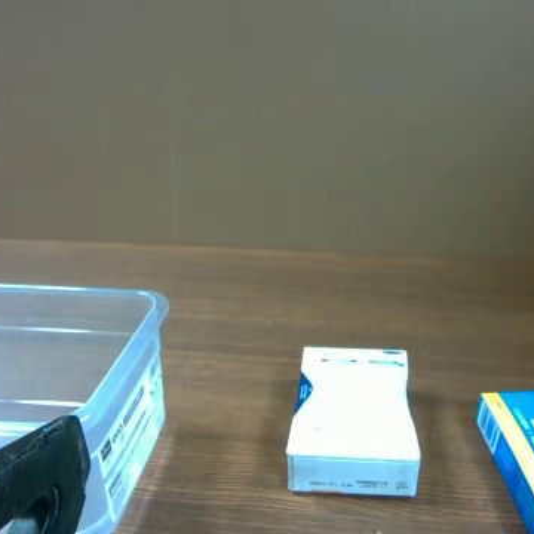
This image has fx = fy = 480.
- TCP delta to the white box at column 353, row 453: Right: 1.3 cm, down: 14.7 cm and forward: 14.0 cm.
